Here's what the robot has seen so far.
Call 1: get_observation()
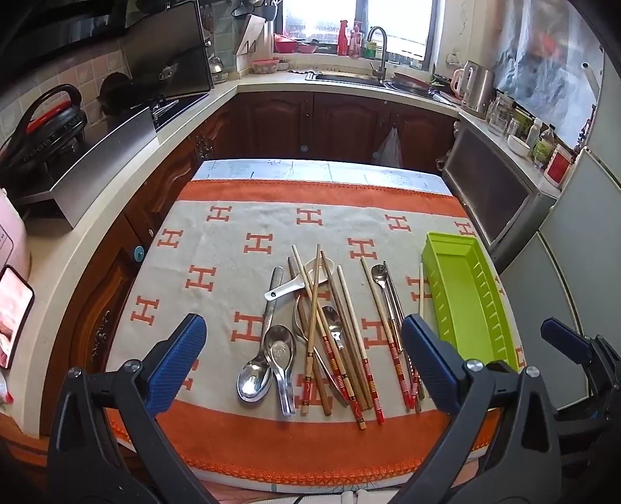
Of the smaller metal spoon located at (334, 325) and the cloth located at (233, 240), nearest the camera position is the smaller metal spoon.
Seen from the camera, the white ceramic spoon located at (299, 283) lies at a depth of 336 mm.
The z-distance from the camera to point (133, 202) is 416 mm.
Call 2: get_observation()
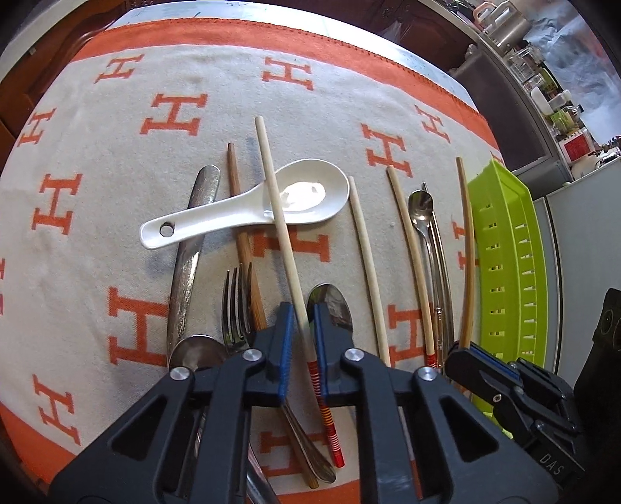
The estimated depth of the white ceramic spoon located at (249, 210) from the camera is 127 mm.
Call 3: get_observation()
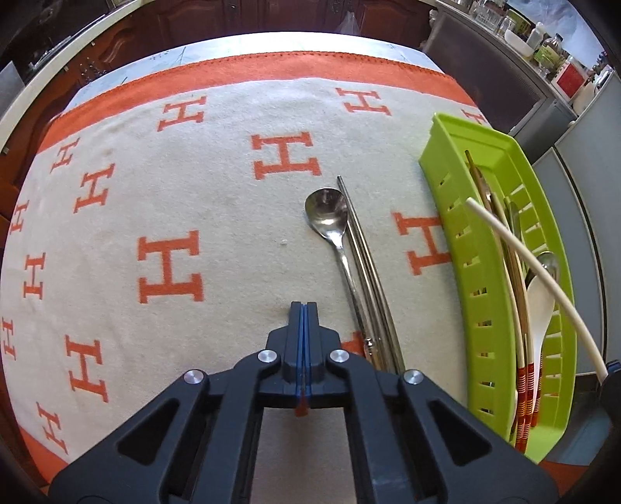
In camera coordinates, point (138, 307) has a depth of 119 mm.
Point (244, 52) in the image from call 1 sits 913 mm from the camera.
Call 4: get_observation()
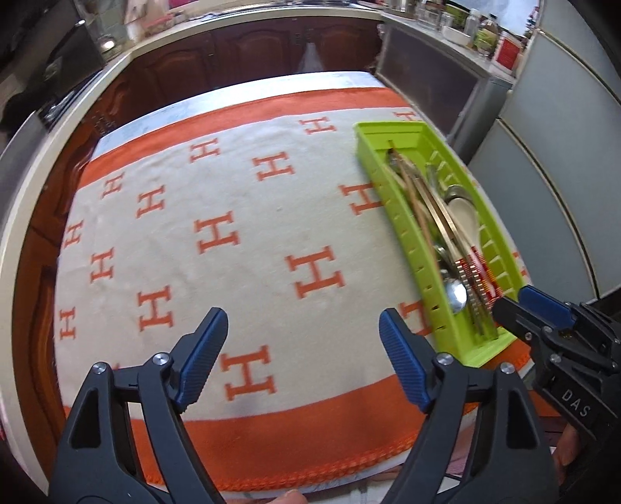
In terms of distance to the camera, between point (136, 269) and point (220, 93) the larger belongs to point (220, 93).
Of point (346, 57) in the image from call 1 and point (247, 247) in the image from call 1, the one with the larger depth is point (346, 57) in the image from call 1.
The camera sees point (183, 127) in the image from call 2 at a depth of 137 mm.
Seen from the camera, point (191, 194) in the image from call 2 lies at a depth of 129 mm.
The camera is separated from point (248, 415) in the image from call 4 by 167 mm.
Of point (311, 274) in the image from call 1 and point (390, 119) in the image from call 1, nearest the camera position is point (311, 274) in the image from call 1.
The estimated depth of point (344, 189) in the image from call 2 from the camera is 147 mm.
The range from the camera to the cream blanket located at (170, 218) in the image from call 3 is 142 mm.
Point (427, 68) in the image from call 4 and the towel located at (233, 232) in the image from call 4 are 882 mm apart.
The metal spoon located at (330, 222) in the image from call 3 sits 144 mm from the camera.
